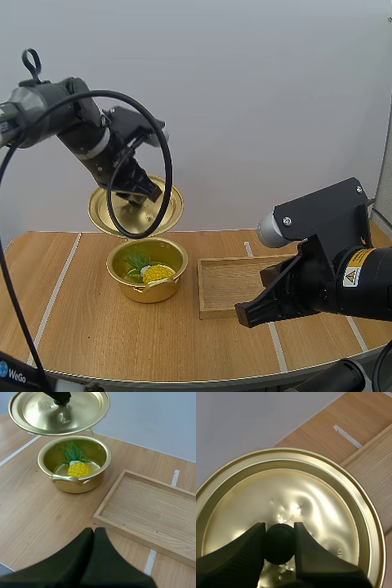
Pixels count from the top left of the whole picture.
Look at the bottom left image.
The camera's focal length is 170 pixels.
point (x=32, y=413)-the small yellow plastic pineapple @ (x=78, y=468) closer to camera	Point (x=32, y=413)
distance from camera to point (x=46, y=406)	0.300 m
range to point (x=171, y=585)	0.278 m
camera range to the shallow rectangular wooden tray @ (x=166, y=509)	0.368 m
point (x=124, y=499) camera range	0.390 m
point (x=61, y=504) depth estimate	0.398 m
